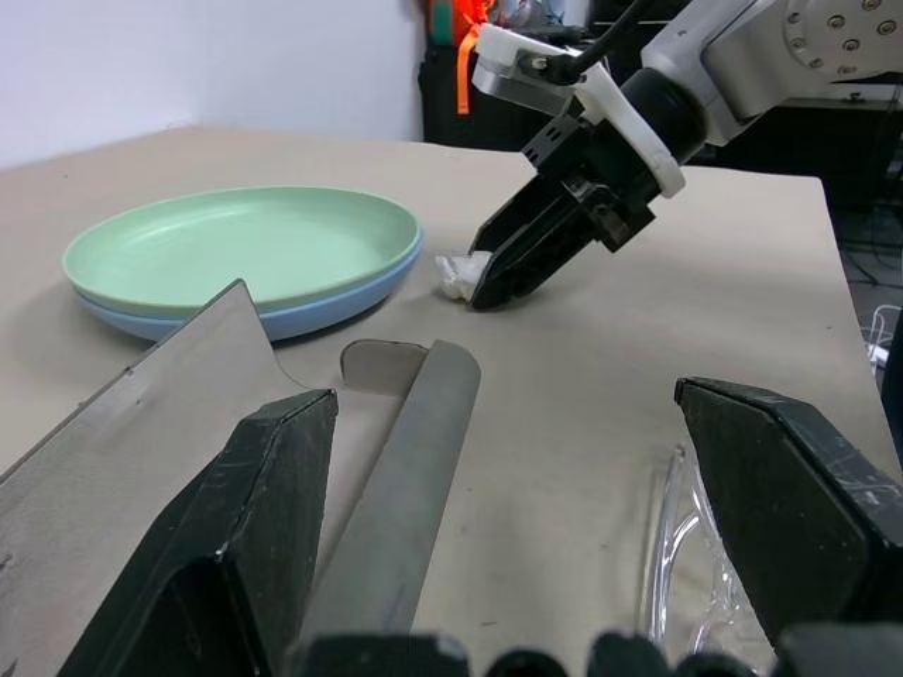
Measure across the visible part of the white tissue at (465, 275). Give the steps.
Physical size ≈ 2.4 cm
Opposite edges: (463, 256), (468, 300)
Apparent size = √((468 − 463)² + (300 − 256)²) = 44 px
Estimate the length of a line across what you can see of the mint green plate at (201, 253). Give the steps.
Physical size ≈ 19.1 cm
Opposite edges: (63, 263), (418, 239)
Apparent size = √((418 − 63)² + (263 − 239)²) = 356 px
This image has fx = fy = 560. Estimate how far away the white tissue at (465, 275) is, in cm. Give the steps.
Distance = focal length × physical size / apparent size = 560 × 2.4 / 44 = 30.5 cm
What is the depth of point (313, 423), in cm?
9.1
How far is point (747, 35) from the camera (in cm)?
22.9
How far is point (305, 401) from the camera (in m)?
0.093
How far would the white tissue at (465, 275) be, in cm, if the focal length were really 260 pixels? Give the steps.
Distance = focal length × physical size / apparent size = 260 × 2.4 / 44 = 14.2 cm
